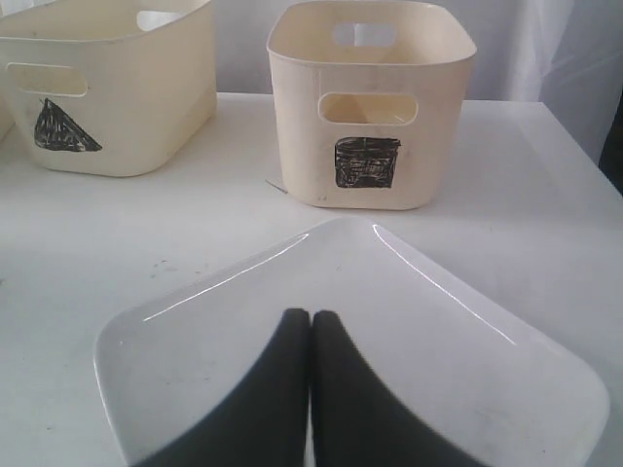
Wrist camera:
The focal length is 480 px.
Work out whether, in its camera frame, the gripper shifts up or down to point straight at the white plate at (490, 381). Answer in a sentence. Shift down.
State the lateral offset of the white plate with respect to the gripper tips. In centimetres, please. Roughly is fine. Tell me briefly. Around 11 cm right.
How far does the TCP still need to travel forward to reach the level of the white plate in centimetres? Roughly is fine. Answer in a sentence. That'd be 14 cm.
